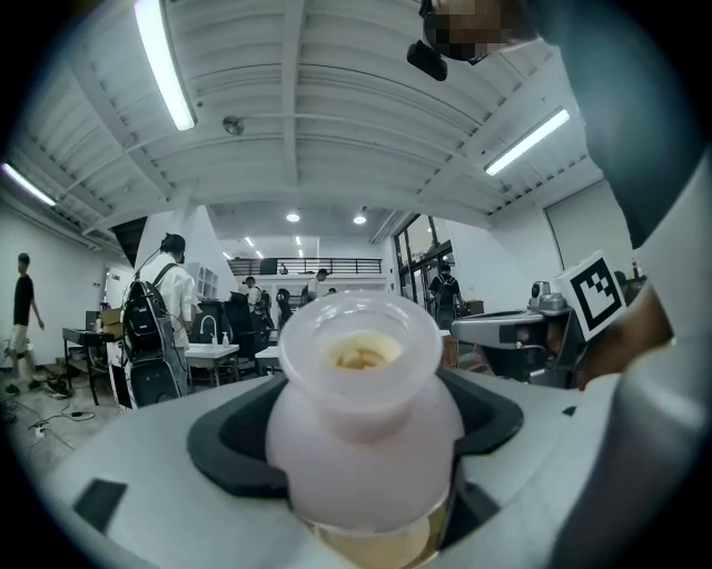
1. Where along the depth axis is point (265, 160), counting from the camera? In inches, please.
about 60.7 inches
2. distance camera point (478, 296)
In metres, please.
about 3.224 metres
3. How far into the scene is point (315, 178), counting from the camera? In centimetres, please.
about 190.5 centimetres
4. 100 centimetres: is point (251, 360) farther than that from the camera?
yes
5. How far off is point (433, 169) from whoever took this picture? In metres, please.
about 1.834 metres
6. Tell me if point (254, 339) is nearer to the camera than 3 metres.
yes
